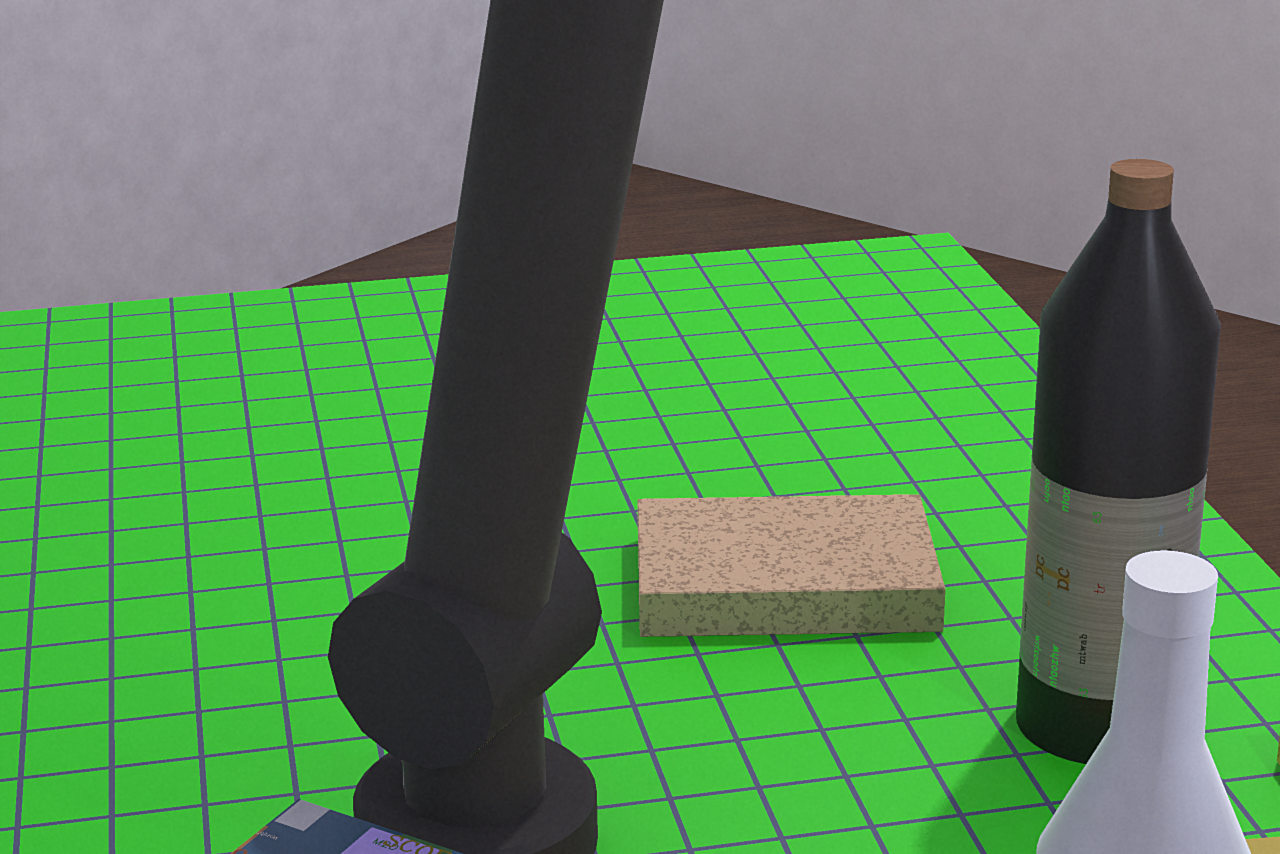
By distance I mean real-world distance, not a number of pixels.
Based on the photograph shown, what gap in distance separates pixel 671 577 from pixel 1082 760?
0.868 feet

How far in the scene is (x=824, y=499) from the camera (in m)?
1.453

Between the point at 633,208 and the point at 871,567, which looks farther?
the point at 633,208

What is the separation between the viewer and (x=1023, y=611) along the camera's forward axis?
1.241m

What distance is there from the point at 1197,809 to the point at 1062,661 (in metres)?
0.415

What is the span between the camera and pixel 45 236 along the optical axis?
370.3 centimetres

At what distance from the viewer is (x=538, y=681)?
1.100 meters

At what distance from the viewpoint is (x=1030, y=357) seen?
5.665 ft

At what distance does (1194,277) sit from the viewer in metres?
1.150

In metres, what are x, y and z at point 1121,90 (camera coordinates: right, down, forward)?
(0.807, -0.564, 3.959)

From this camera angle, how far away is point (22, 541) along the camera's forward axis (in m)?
1.479

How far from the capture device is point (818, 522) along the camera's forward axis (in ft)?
4.673

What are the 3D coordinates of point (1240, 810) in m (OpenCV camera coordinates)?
(0.303, 0.193, 1.191)

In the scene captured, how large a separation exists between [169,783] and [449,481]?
291 mm

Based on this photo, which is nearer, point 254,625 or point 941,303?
point 254,625

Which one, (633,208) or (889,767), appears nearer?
(889,767)

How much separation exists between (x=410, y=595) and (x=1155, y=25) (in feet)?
10.041
